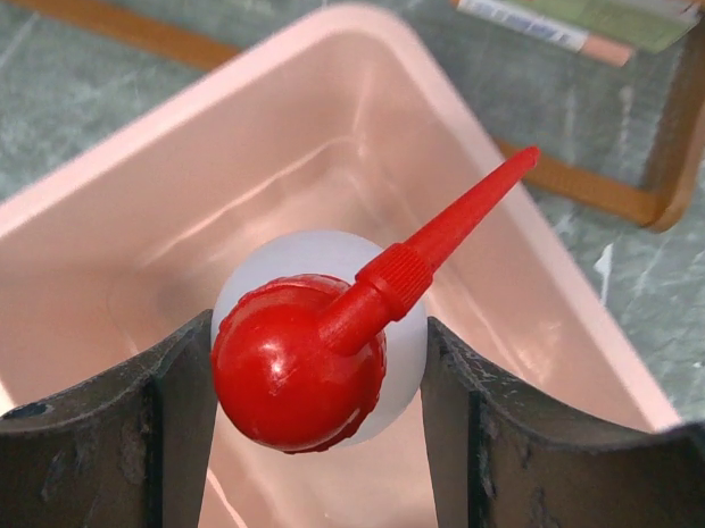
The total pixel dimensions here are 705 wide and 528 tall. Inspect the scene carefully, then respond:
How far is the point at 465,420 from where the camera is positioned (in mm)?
93

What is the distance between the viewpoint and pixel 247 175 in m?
0.265

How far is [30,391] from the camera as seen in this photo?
0.620 ft

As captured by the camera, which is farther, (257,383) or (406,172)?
(406,172)

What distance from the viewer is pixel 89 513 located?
6.7 cm

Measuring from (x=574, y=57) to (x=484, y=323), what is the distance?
0.674ft

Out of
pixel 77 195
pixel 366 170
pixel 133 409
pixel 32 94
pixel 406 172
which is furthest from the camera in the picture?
pixel 32 94

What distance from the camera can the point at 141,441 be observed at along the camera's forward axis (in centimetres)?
8.3

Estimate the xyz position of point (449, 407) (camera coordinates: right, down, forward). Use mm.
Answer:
(21, 31, 107)

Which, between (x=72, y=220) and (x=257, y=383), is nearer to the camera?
(x=257, y=383)

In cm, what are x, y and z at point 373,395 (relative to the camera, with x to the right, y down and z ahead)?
(0.4, 2.5, 9.1)

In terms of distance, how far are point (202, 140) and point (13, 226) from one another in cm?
7.9

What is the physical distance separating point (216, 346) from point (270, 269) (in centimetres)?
3.5

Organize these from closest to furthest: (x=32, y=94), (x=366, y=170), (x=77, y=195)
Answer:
(x=77, y=195), (x=366, y=170), (x=32, y=94)

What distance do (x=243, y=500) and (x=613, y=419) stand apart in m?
0.210

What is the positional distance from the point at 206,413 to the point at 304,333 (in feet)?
0.182

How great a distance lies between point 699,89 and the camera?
314mm

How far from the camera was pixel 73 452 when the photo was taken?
2.45 inches

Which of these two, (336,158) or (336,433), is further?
(336,158)

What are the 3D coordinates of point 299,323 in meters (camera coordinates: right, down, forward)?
(-0.009, 0.010, 0.083)

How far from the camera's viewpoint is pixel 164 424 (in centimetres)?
9.3

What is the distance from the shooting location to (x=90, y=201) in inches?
7.76

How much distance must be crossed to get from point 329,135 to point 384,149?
36 mm
